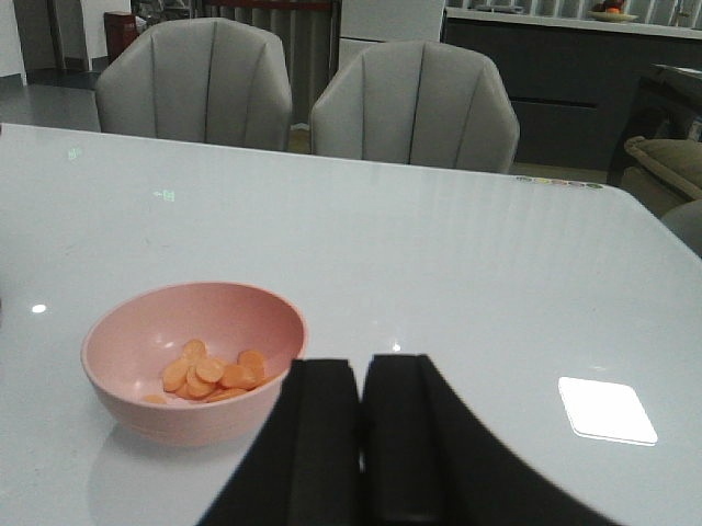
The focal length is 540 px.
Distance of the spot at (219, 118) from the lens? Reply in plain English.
From where the picture was taken, the spot at (219, 118) is about 138.4 cm away.
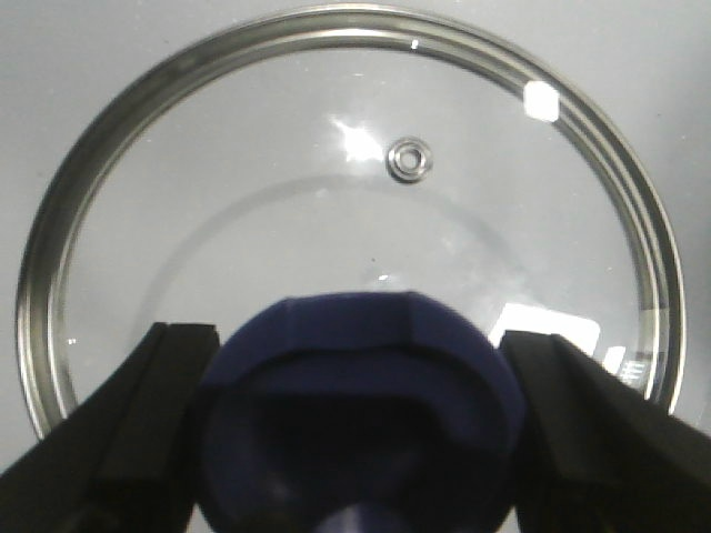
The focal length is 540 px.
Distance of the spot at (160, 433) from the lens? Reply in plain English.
From where the picture was taken, the spot at (160, 433) is about 7.8 cm away.
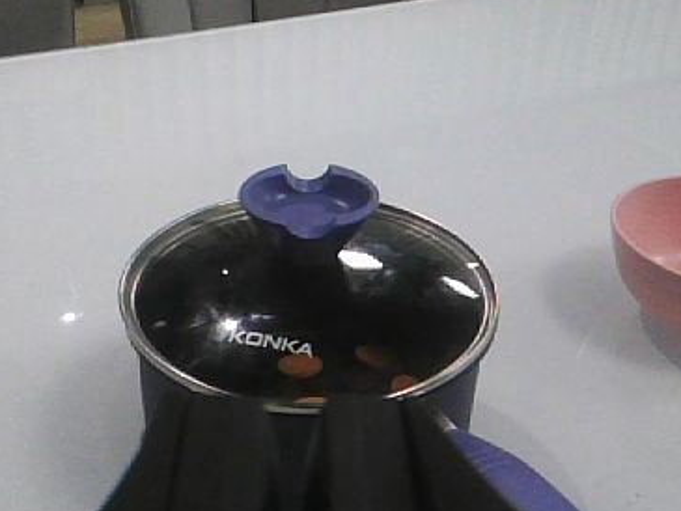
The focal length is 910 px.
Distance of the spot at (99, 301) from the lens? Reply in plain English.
From where the picture was taken, the spot at (99, 301) is about 55.4 cm away.
